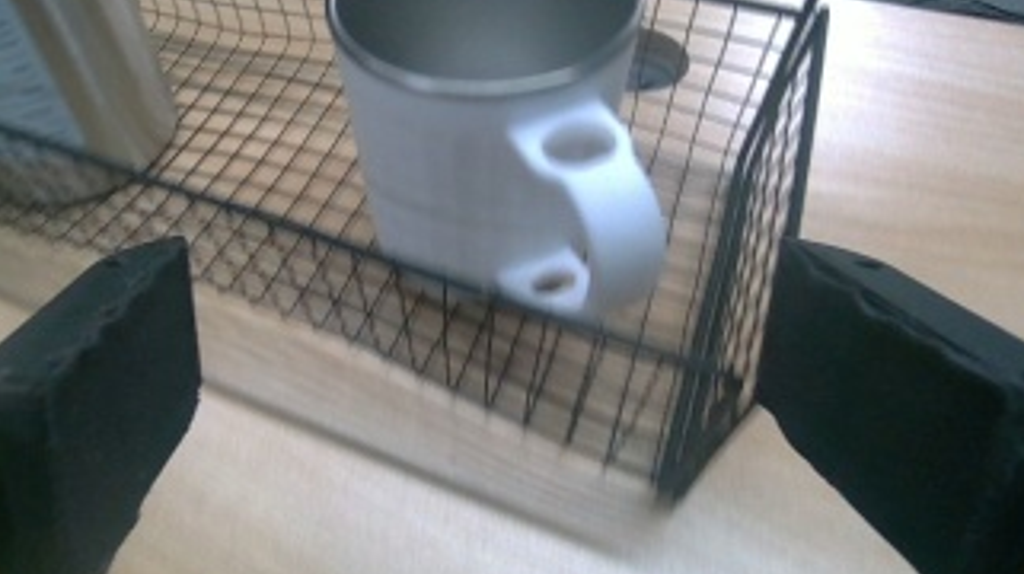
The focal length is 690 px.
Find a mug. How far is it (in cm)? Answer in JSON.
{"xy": [486, 4], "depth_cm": 21.9}
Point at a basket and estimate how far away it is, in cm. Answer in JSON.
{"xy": [626, 384], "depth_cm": 22.2}
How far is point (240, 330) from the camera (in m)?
0.246
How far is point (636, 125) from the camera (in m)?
0.298
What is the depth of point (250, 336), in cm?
24.5
